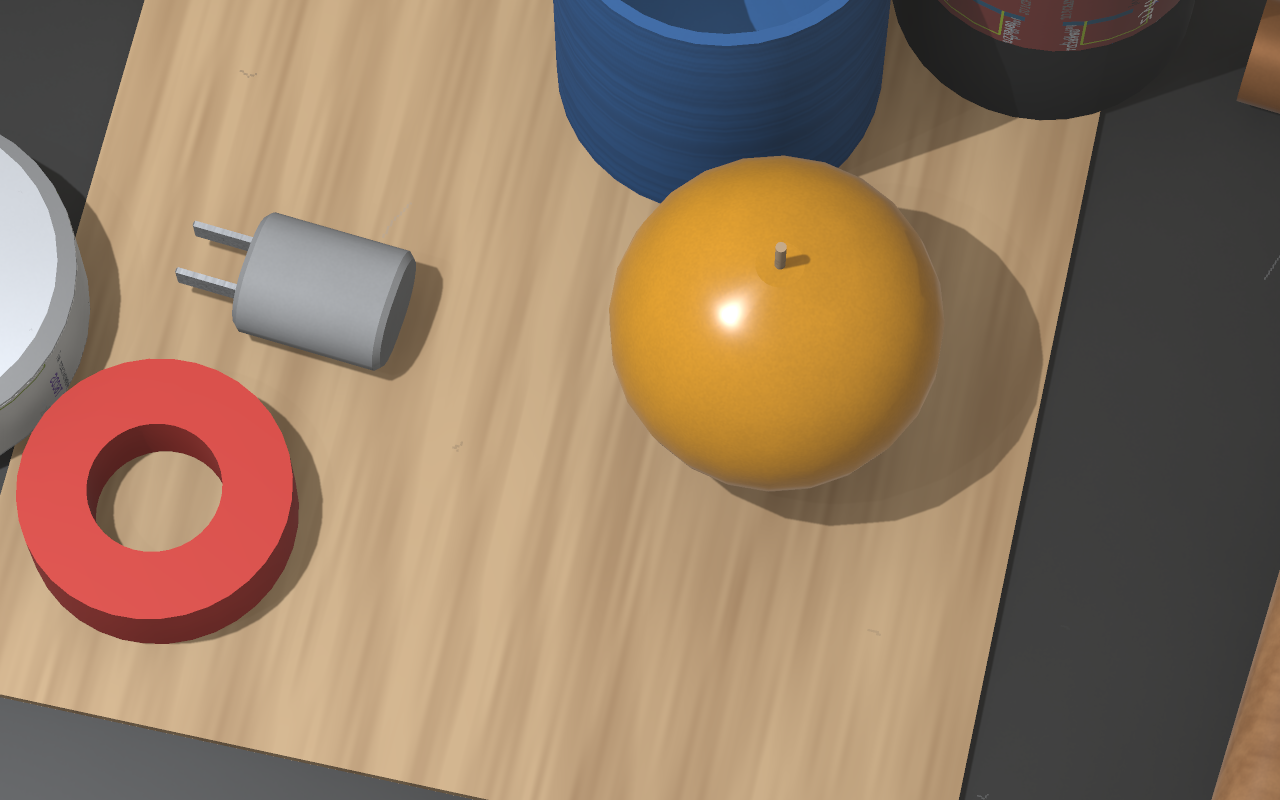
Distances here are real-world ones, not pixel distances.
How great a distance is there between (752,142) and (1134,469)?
122 millimetres

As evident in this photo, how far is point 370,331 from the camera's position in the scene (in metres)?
1.060

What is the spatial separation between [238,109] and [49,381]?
91 millimetres

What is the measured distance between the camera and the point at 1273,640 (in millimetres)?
1036

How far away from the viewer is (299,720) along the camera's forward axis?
41.31 inches

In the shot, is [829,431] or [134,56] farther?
[134,56]

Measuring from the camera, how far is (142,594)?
3.414 feet

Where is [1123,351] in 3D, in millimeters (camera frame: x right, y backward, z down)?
(117, -1084, -12)

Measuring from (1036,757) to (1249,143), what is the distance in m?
0.167

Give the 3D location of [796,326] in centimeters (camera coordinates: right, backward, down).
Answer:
(3.5, -100.8, -1.7)

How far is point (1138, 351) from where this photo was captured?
1.084 metres

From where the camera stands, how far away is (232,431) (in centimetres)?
105.5

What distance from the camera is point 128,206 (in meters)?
1.096

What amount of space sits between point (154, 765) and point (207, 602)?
0.137 ft

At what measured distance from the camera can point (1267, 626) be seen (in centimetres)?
104.1
